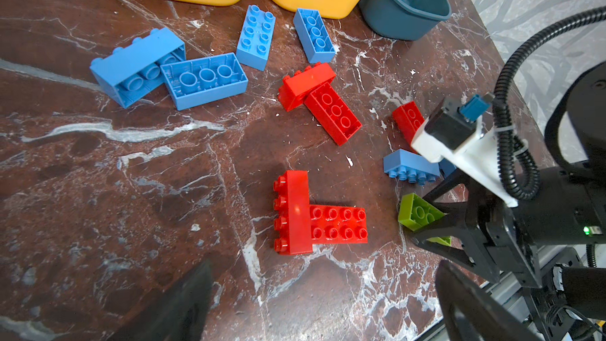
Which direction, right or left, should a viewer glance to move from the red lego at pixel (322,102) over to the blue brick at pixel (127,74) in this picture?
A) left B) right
A
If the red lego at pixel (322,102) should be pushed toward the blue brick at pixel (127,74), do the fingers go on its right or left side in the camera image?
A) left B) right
B
